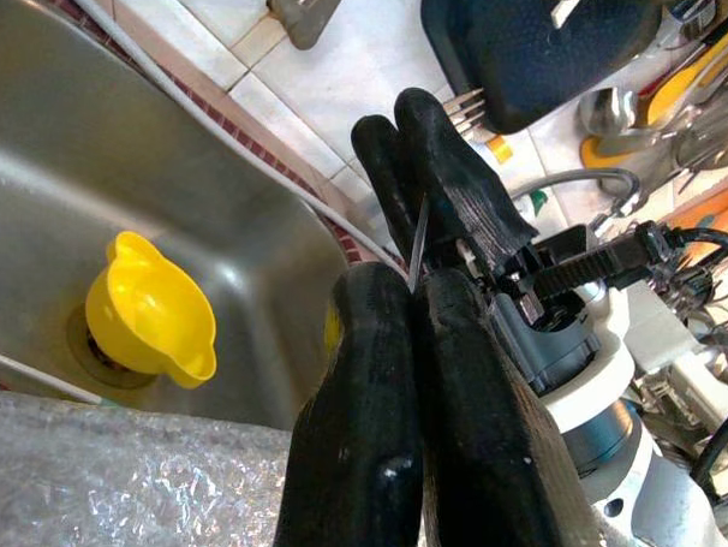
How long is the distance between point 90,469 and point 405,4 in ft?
1.755

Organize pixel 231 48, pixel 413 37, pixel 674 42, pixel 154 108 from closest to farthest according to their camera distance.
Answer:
1. pixel 154 108
2. pixel 231 48
3. pixel 413 37
4. pixel 674 42

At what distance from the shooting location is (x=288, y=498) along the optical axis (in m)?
0.060

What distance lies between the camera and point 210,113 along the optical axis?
45.1 cm

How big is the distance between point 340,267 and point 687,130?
0.694m

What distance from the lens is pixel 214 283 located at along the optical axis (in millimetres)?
569

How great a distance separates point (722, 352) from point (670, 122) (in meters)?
0.403

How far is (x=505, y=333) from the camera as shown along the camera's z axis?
15.4cm

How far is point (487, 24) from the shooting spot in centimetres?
52.5

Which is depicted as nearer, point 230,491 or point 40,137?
point 230,491

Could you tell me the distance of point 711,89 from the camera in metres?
0.760

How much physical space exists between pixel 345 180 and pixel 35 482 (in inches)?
23.57

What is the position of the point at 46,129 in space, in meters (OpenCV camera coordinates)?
(-0.260, -0.118, 0.395)

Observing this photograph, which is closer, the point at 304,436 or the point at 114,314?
the point at 304,436

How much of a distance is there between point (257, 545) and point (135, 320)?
29.8 cm

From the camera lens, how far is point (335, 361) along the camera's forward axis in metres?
0.070

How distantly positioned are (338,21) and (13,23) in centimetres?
29.5

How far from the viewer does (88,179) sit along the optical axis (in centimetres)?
44.5

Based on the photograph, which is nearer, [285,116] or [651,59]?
[285,116]

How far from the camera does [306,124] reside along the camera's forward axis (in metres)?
0.593

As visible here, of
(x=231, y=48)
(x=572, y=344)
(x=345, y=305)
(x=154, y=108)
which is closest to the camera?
(x=345, y=305)

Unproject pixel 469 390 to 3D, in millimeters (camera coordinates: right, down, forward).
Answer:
(14, 15, 62)

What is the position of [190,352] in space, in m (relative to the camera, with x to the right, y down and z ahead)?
(-0.151, 0.069, 0.420)
